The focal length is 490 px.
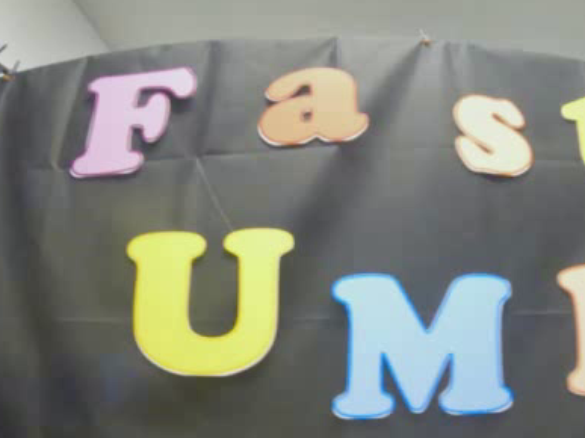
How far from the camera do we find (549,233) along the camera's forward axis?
101.8 cm

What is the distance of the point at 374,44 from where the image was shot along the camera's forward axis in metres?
1.225

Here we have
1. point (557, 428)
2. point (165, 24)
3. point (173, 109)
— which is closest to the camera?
point (557, 428)

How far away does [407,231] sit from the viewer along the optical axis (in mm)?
1023

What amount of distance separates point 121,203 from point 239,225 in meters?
0.287

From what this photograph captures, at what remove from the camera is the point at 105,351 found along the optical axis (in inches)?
37.25

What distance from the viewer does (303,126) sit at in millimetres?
1123

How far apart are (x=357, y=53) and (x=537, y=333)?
2.951ft

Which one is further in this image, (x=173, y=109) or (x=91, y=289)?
(x=173, y=109)

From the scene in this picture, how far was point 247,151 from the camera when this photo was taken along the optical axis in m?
1.103

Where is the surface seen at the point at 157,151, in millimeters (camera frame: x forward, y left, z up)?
(1113, 315, 192)

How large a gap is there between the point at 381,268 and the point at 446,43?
0.766 m

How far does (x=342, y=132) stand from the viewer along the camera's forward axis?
1115 mm

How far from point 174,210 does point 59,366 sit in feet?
1.540

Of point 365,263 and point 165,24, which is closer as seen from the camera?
point 365,263

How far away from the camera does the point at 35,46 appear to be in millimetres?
1996

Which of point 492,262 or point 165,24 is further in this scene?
point 165,24

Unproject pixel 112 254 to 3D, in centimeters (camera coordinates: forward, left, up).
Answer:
(102.4, 40.0, -7.5)

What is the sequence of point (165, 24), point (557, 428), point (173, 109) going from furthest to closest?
point (165, 24)
point (173, 109)
point (557, 428)

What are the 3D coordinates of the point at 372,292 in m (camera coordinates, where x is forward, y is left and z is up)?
(0.974, -0.165, -0.169)

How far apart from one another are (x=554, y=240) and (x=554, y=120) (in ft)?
1.288

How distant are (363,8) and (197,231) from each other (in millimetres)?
1946

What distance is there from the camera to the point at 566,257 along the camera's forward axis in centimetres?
99.9
